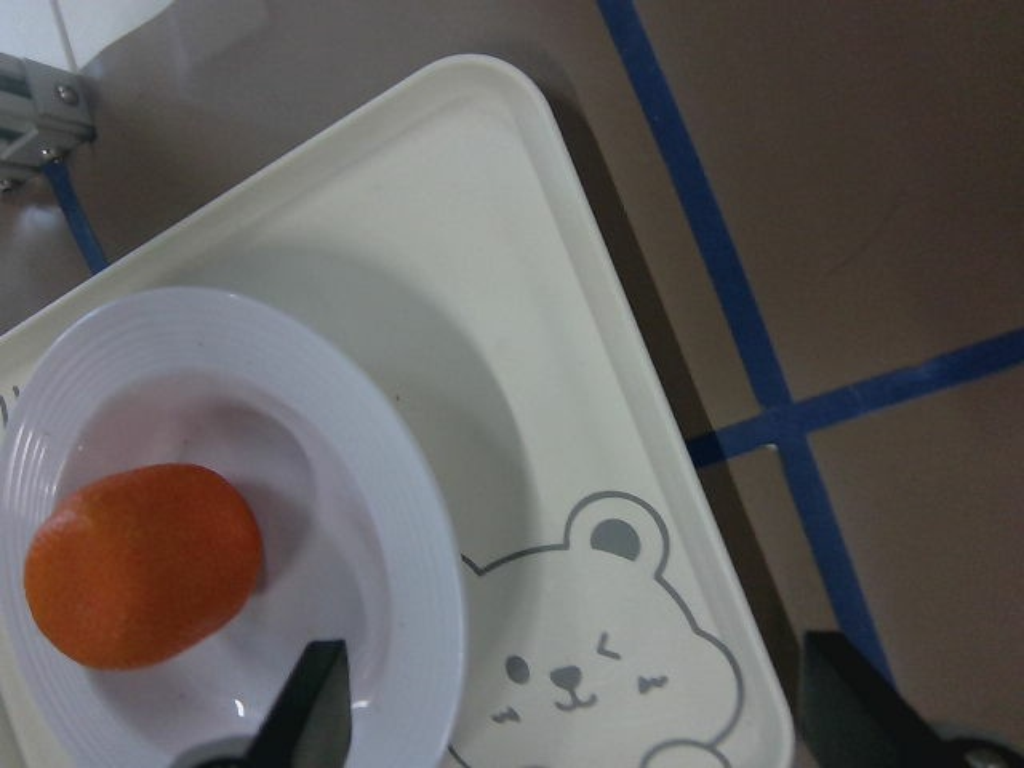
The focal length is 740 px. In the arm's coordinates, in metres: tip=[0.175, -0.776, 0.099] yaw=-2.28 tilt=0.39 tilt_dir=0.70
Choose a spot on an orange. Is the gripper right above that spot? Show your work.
Orange: pixel (144, 560)
Where the gripper would land: (655, 553)
Gap right in the picture ~ -0.160 m
Gap up in the picture ~ -0.001 m
Picture right, in the arm's axes = (cos(yaw), sin(yaw)) = (cos(-2.28), sin(-2.28)) = (-0.651, -0.759)
Picture up, in the arm's axes = (-sin(yaw), cos(yaw)) = (0.759, -0.651)
Move = gap right * picture right + gap up * picture up = -0.160 * (-0.651, -0.759) + (-0.001) * (0.759, -0.651) = (0.103, 0.122) m
Target = tip + move = (0.175, -0.776) + (0.103, 0.122) = (0.278, -0.654) m
Length of the move = sqrt(0.103**2 + 0.122**2) = 0.160 m
Lined up (within 0.02 m)? 0.160 >= 0.02, so no
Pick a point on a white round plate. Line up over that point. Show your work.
White round plate: pixel (204, 376)
Where the gripper would land: (655, 553)
Gap right in the picture ~ -0.160 m
Gap up in the picture ~ 0.060 m
Picture right, in the arm's axes = (cos(yaw), sin(yaw)) = (cos(-2.28), sin(-2.28)) = (-0.651, -0.759)
Picture up, in the arm's axes = (-sin(yaw), cos(yaw)) = (0.759, -0.651)
Move = gap right * picture right + gap up * picture up = -0.160 * (-0.651, -0.759) + 0.060 * (0.759, -0.651) = (0.150, 0.082) m
Target = tip + move = (0.175, -0.776) + (0.150, 0.082) = (0.325, -0.694) m
Length of the move = sqrt(0.150**2 + 0.082**2) = 0.171 m
Lined up before moving (within 0.02 m)? 0.171 >= 0.02, so no
